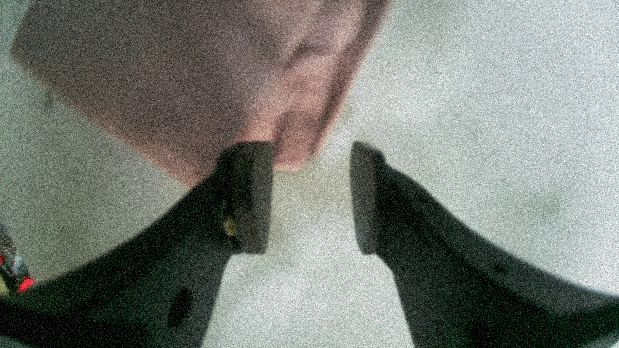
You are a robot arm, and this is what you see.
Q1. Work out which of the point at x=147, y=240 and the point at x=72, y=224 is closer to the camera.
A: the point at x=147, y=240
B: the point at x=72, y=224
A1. A

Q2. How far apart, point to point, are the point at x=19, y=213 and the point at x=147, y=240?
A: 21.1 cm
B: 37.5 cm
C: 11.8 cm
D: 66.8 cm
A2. A

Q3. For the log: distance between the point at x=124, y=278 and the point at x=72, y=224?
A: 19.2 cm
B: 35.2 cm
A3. A

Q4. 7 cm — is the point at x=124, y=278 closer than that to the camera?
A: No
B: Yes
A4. B

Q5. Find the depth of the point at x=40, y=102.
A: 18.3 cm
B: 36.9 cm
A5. A

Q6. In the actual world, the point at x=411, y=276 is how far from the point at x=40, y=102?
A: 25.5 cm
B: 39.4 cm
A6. A

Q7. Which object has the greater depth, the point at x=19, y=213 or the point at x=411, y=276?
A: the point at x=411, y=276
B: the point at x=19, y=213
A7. B

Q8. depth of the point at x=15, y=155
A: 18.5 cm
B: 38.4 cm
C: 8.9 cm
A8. A

